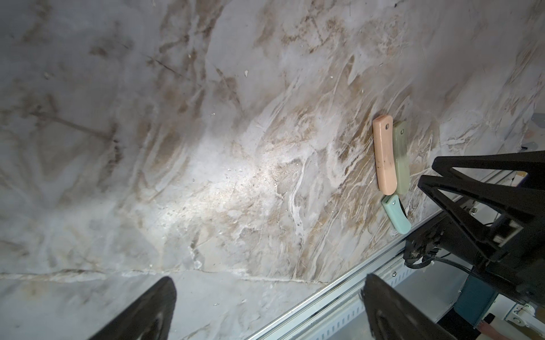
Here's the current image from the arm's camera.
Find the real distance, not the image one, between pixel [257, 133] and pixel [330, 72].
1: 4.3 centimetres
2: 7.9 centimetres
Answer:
2
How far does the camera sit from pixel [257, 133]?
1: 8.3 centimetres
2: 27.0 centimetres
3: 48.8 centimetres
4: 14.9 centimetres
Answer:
4
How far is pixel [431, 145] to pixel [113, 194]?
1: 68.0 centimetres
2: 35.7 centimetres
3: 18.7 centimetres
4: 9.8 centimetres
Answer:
2
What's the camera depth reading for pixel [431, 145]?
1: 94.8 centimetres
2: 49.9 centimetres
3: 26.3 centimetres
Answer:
3
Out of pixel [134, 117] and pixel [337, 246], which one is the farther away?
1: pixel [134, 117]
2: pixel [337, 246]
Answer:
2
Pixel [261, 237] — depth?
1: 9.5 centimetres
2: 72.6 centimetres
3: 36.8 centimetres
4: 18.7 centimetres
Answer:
4
